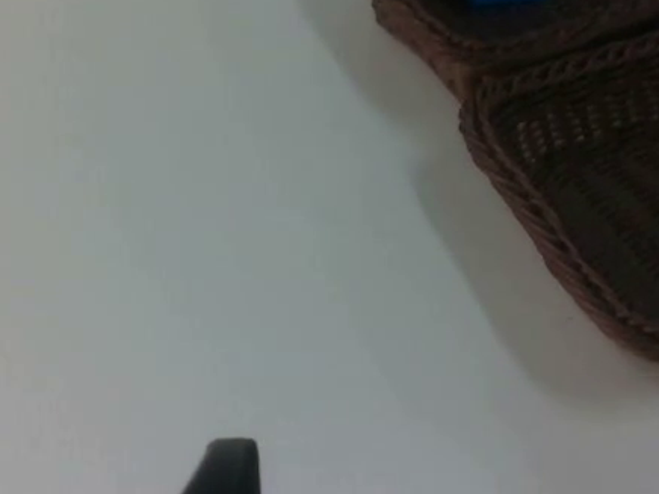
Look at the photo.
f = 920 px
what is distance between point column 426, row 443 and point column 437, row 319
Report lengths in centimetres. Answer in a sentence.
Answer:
Measured in 3D, the distance from point column 426, row 443 to point column 437, row 319 is 7.3 cm.
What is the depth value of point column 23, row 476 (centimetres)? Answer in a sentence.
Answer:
Looking through the camera, point column 23, row 476 is about 43.6 cm away.
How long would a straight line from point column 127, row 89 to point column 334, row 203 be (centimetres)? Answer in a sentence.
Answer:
In the real scene, point column 127, row 89 and point column 334, row 203 are separated by 17.9 cm, point to point.
